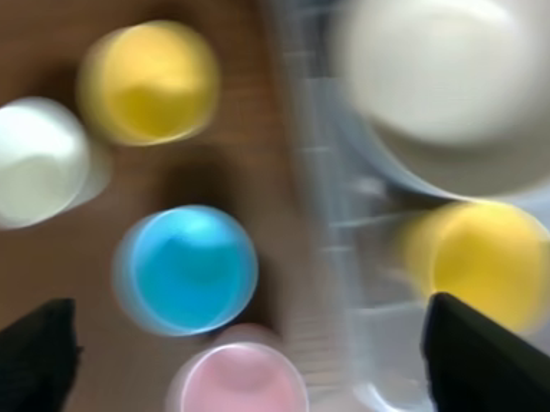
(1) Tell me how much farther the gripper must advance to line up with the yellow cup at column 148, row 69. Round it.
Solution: Estimated 0.26 m.
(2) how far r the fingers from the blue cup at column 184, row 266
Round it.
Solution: roughly 0.26 m
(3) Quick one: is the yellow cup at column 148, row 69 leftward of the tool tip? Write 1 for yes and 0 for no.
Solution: 1
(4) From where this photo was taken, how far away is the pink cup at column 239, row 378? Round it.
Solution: Around 0.30 m.
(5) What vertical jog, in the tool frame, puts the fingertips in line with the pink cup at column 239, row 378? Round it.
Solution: The up/down offset of the pink cup at column 239, row 378 from the tool axis, in the gripper's frame, is 0.19 m down.
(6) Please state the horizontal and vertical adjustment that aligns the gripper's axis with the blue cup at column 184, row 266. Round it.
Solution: Go 0.04 m to the left and 0.15 m down.
